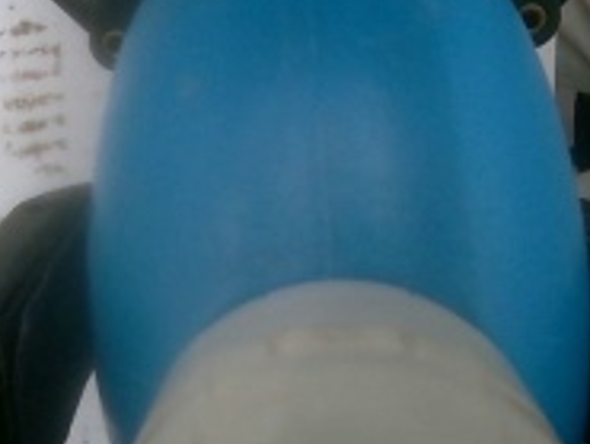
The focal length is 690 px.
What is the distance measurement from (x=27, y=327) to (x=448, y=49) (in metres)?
0.050

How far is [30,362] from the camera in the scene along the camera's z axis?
7.2cm

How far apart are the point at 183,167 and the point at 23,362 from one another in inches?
1.06

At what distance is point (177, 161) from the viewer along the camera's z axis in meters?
0.065

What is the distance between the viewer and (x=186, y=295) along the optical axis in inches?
2.37

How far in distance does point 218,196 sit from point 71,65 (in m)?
0.281

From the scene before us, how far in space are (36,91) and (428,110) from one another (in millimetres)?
293

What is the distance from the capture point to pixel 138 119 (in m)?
0.073

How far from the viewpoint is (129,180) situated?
0.234 ft

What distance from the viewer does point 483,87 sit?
0.210ft

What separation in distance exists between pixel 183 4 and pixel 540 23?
6.5 centimetres

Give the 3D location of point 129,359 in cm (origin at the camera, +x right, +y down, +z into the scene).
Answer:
(-1.7, 1.4, 7.2)

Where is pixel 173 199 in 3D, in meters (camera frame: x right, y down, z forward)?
(-0.011, -0.002, 0.064)

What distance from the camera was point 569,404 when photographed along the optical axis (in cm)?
6.7

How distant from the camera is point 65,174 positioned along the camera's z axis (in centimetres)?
32.2

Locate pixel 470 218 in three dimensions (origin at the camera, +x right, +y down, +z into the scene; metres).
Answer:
(0.014, 0.000, 0.059)

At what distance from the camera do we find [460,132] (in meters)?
0.061
